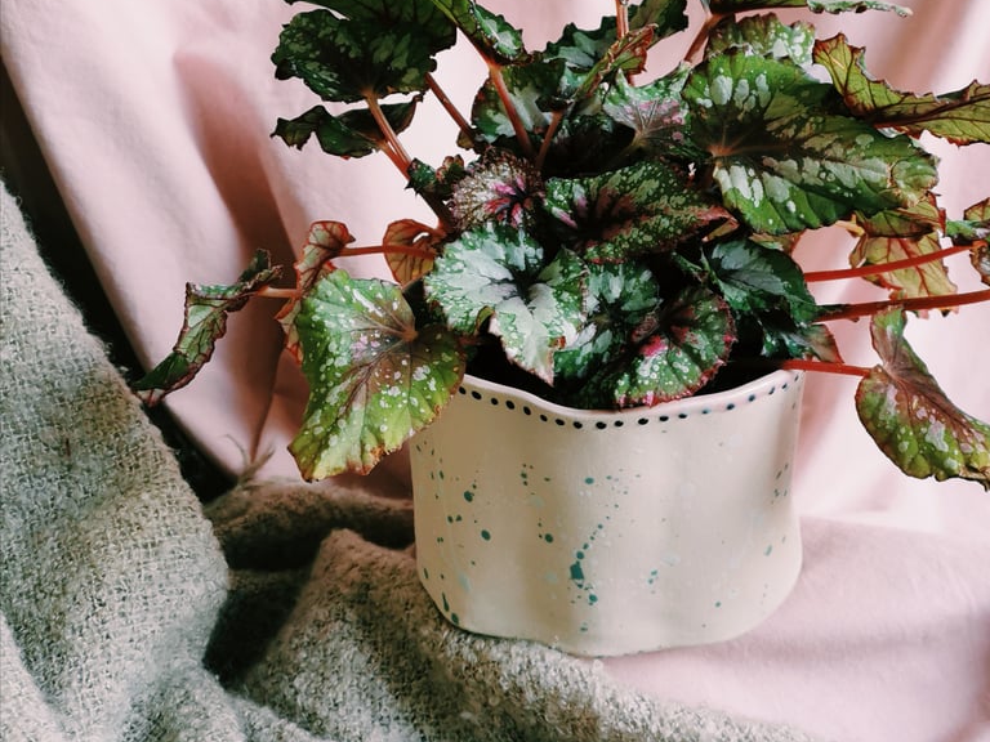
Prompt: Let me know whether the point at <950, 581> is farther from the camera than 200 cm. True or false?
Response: False.

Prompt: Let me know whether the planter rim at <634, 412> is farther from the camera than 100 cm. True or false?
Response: False.

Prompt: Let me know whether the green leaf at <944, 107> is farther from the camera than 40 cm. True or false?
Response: True.

